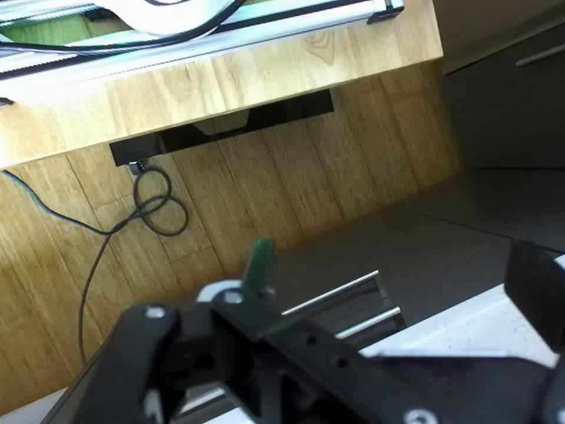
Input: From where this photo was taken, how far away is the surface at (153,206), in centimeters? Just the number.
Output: 135.4
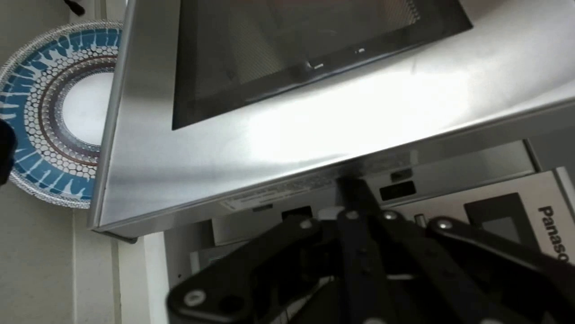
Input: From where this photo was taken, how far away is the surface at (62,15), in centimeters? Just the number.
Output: 86.4
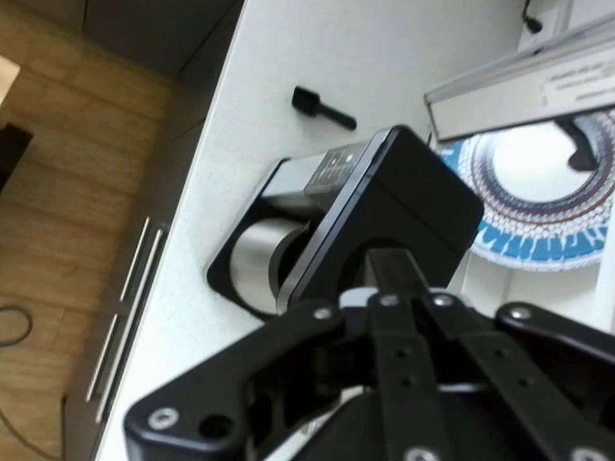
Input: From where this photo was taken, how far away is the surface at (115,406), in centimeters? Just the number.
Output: 70.0
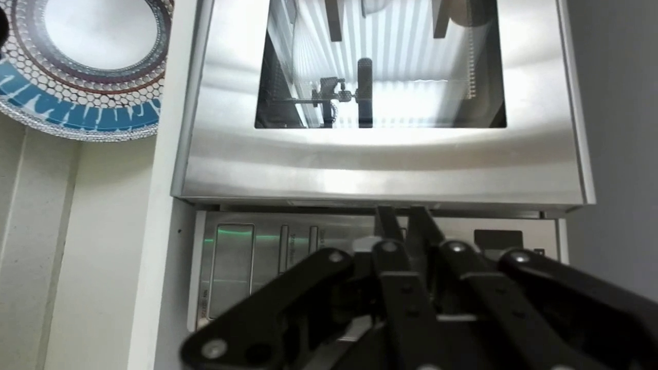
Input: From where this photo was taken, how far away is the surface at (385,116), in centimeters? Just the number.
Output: 26.2
